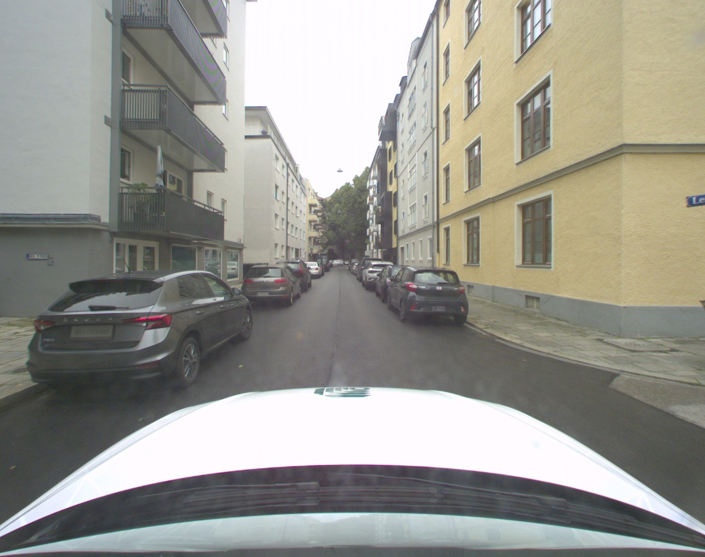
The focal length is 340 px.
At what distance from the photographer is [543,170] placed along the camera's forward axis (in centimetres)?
975

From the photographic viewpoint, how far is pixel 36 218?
310 inches

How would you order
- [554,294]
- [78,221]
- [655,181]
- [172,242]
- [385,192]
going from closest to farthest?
[655,181] → [78,221] → [554,294] → [172,242] → [385,192]

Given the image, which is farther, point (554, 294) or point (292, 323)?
point (554, 294)

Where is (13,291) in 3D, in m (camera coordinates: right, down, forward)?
(-8.35, 0.31, 7.97)

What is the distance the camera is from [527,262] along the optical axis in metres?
11.0

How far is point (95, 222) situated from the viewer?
320 inches

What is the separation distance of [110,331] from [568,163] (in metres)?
10.2

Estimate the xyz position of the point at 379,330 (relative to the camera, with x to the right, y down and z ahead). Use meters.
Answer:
(0.58, 1.17, 7.88)

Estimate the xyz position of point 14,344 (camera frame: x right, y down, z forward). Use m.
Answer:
(-5.95, 1.13, 5.75)

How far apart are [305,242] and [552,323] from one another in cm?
4777

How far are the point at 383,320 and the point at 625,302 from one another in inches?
205

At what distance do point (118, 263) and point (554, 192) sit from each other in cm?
1223

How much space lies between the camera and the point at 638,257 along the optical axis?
7.31 meters

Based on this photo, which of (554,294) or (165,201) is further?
(554,294)

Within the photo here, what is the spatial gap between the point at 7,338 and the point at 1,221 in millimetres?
3652

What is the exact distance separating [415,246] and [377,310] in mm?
15699

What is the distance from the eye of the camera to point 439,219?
19713mm

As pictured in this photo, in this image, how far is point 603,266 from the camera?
7.77 m

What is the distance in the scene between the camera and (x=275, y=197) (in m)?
31.2

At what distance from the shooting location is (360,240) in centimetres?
7098

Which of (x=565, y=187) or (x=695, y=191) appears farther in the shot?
(x=565, y=187)

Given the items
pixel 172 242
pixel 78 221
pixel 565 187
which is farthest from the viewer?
pixel 172 242
